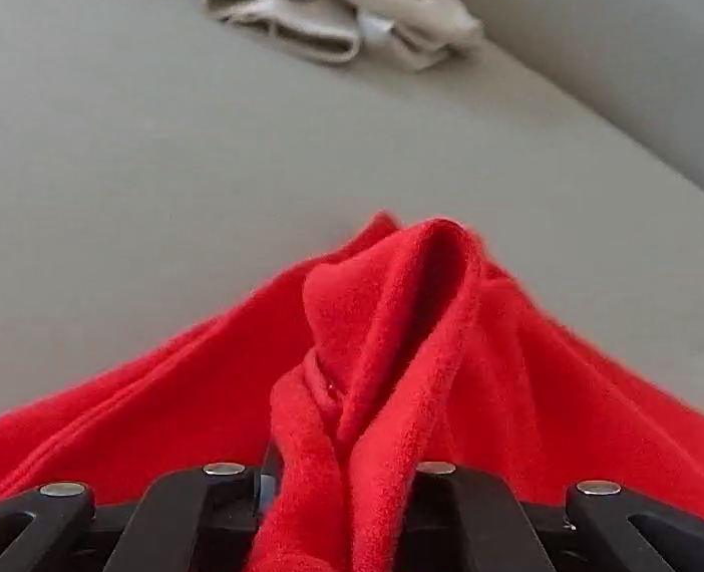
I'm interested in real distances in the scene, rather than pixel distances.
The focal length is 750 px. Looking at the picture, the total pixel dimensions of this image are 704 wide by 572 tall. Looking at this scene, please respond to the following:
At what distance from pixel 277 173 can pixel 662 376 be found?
0.669ft

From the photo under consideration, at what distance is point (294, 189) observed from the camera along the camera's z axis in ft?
1.065

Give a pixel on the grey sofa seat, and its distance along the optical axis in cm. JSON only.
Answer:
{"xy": [21, 198], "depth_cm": 24.7}

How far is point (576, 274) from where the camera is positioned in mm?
367

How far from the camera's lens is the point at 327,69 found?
1.393ft

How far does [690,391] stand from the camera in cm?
33.5

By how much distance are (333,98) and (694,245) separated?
0.248 metres

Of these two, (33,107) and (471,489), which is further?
(33,107)

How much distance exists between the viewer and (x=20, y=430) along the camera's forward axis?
148 mm

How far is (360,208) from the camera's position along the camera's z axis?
335mm

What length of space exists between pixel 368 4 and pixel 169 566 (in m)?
0.426

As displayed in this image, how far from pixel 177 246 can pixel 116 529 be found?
0.624 feet

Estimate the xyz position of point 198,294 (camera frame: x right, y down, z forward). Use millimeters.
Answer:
(-52, 3, 252)

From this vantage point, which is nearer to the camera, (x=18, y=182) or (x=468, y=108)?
(x=18, y=182)

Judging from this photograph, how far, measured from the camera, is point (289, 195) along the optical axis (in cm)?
31.9

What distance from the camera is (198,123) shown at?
0.332 metres

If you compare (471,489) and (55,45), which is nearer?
(471,489)

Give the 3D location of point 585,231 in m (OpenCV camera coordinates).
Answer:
(0.129, -0.030, 0.402)
